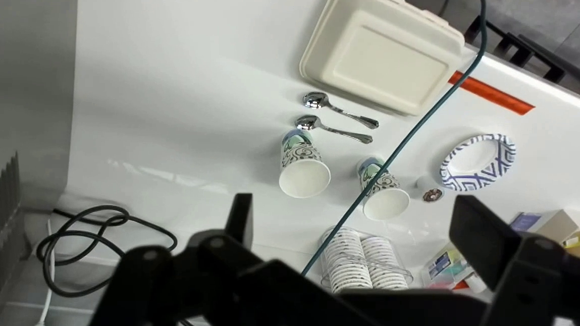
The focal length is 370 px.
Operator: How much farther from the viewer is point 564,243 than the food container @ 384,62 in centimeters? No need to be exact. Just the number.
Robot: 37
Operator: How much farther from the viewer is point 347,176 than point 183,259 in centimeters? No need to be exact. Just the number.
Robot: 66
Operator: How much farther from the viewer is point 537,45 than point 532,175 in centimeters? No need to be exact. Just the number.
Robot: 61
Operator: If I'm looking through this camera, how far away is point 297,233 in centimeters? No need to be exact. Just the number.
Robot: 89
Operator: What's the as-the-crow-flies distance from the food container @ 384,62 to point 537,187 in centimeters? No need to be exact. Just the number.
Robot: 56
Operator: how far apart point 564,243 and point 347,176
I need it in centimeters. No need to be exact. Just the number.
Robot: 59
